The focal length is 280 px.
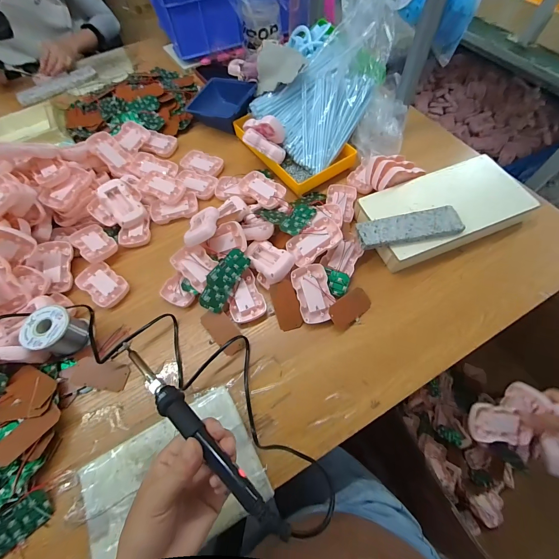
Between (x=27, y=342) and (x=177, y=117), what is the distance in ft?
1.811

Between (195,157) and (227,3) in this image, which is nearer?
(195,157)

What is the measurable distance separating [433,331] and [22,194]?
0.671 m

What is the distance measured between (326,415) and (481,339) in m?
0.251

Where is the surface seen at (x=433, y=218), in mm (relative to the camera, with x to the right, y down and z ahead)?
(242, -96, 442)

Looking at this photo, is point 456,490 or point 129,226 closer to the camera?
point 129,226

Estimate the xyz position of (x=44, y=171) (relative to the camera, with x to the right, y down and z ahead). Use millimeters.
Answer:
(-416, -192, 495)

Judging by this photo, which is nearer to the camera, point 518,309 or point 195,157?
point 518,309

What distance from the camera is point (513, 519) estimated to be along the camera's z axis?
0.786 metres

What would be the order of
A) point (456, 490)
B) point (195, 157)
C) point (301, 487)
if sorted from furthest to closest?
1. point (456, 490)
2. point (195, 157)
3. point (301, 487)

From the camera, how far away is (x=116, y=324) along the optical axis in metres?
0.454

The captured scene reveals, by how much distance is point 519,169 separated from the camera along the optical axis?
1.039 m

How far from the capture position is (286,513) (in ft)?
1.334

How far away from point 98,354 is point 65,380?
55mm

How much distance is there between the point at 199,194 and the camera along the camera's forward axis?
55.4 centimetres

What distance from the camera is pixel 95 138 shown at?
1.789 ft

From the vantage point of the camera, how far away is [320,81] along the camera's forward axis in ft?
1.778

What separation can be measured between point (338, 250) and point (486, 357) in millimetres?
1022

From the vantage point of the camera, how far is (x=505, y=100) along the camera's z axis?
3.635ft

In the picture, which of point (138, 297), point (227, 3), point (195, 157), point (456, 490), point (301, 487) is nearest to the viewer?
point (301, 487)

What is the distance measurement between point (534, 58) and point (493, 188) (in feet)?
1.930

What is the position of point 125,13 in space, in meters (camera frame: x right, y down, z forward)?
(-0.901, -1.556, 1.592)

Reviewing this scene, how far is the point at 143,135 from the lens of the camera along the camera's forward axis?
0.613 metres
